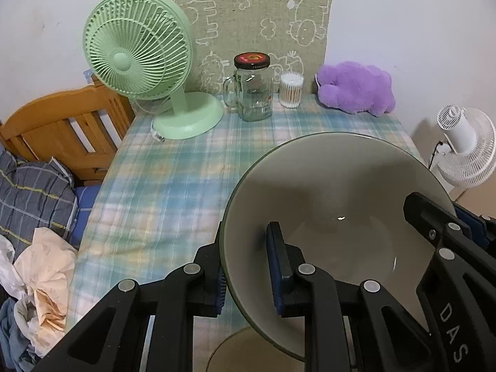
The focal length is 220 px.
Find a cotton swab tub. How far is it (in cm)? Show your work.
Pixel: (291, 90)
Endpoints: (278, 88), (302, 91)
Apparent size = √((302 − 278)² + (91 − 88)²) = 24 px
Physical size ≈ 5.4 cm
Depth = focal length × physical size / apparent size = 220 × 5.4 / 24 = 49.5 cm
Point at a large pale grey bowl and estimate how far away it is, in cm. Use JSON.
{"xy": [334, 186], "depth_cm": 13.9}
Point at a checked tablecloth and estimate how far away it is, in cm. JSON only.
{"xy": [176, 179], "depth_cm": 37.4}
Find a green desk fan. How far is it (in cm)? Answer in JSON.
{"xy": [137, 52], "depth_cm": 25.1}
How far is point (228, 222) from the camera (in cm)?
9.2
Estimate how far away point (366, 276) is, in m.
0.119
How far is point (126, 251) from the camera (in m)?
0.284
